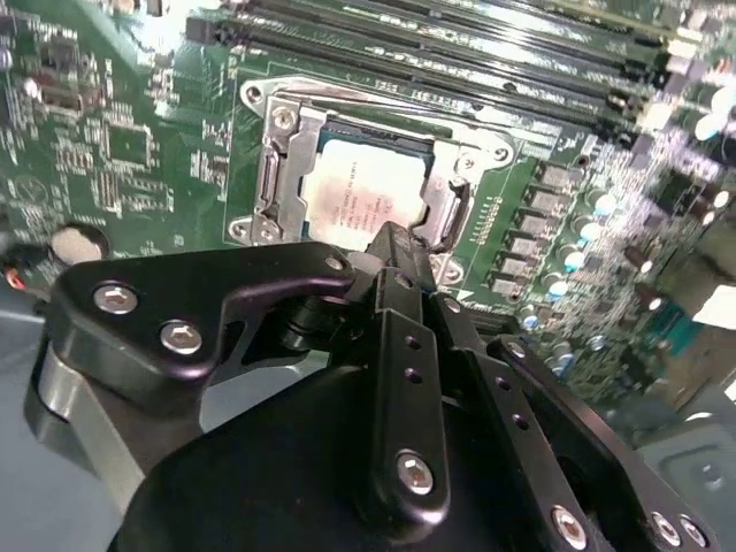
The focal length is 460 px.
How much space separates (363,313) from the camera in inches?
4.46

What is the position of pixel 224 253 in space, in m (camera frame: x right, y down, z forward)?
(-0.030, -0.004, 0.095)

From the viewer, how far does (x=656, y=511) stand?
80 millimetres

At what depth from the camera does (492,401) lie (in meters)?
0.086

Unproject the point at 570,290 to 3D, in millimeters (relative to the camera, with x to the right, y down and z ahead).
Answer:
(95, 8, 210)

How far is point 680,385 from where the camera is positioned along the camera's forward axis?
20.8cm

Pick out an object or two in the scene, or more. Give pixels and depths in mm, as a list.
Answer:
- green motherboard (138, 151): 175 mm

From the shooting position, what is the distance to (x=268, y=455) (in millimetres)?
63

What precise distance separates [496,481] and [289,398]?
3.7 cm

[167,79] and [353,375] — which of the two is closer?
[353,375]

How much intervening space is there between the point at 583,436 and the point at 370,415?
5.3 cm

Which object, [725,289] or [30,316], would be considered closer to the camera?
[725,289]

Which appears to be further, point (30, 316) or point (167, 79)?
point (30, 316)

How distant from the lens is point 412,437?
0.068 m

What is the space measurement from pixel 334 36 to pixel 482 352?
0.114 meters

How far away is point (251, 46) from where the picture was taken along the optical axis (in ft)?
0.501

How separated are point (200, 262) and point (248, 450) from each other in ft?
0.139

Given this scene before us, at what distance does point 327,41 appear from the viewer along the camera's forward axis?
0.502 feet
